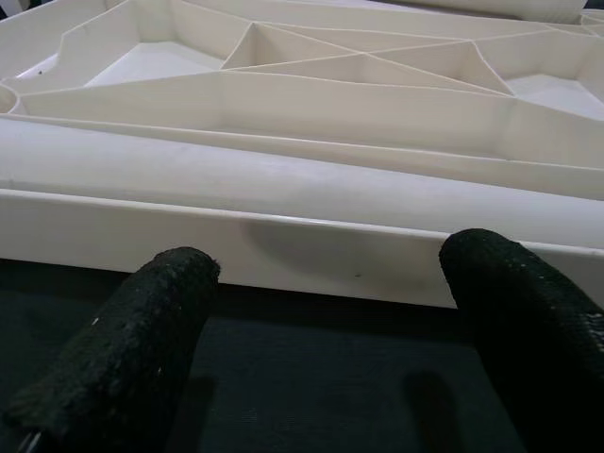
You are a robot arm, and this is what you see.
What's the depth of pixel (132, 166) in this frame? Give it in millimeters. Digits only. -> 123
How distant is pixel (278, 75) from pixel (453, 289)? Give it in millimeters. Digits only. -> 134
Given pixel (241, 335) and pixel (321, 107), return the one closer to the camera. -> pixel (241, 335)
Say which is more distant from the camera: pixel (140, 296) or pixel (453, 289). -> pixel (453, 289)
